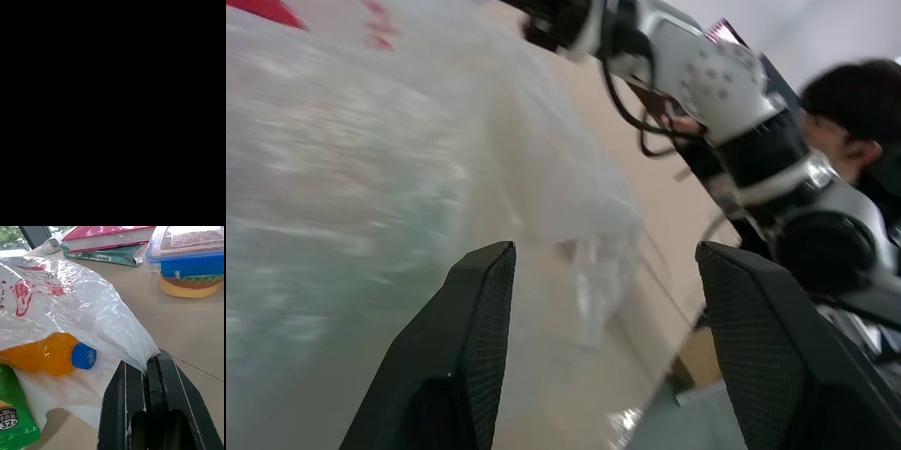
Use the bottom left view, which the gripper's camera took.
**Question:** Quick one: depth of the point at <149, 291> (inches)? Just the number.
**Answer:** 11.5

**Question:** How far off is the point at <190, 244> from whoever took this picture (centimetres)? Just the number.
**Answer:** 22.0

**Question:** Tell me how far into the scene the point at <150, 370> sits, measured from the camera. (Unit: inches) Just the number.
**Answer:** 2.7

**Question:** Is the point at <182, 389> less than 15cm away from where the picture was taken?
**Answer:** Yes

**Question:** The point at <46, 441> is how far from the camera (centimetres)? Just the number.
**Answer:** 16.2

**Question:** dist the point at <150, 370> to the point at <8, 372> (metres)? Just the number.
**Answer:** 0.182

